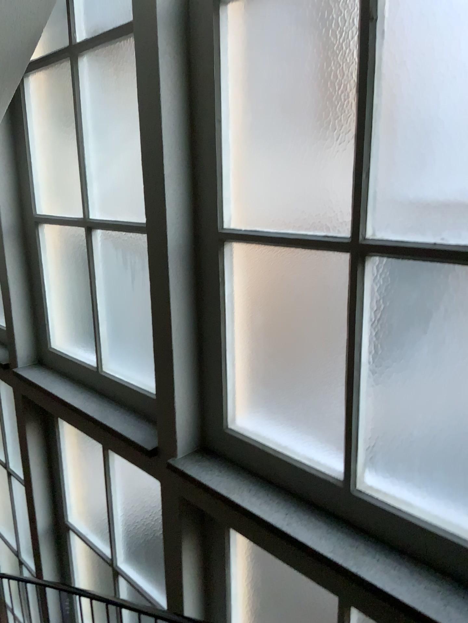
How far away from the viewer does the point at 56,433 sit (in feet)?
11.8

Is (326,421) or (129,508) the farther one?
(129,508)

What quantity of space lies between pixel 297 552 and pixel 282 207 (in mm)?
1210

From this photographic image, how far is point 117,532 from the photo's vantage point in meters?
3.30

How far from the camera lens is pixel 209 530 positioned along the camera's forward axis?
2.45 meters

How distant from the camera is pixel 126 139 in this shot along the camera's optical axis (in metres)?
2.52

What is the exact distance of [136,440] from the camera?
2412 mm

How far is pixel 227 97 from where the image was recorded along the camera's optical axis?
209cm

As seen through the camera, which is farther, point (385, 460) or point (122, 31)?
point (122, 31)

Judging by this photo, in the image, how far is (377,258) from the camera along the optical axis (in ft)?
5.13

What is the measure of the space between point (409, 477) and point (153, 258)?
4.01 ft

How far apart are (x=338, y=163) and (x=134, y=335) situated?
1411 millimetres

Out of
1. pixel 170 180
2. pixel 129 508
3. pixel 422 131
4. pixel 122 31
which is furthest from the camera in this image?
pixel 129 508

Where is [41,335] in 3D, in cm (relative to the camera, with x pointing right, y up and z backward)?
(-125, -20, -338)

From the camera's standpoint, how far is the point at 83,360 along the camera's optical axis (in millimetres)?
3262

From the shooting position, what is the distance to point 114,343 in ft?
9.20

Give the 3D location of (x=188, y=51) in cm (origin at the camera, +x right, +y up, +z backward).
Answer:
(-17, 94, -191)

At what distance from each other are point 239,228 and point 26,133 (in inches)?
72.1

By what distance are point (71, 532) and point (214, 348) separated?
2520 millimetres

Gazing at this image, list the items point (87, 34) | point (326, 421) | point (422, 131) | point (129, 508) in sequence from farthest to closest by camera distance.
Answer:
1. point (129, 508)
2. point (87, 34)
3. point (326, 421)
4. point (422, 131)

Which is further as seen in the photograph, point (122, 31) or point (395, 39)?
point (122, 31)

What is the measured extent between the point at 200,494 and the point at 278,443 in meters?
0.43

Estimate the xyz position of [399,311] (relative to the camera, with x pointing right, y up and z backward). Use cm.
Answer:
(50, -2, -155)
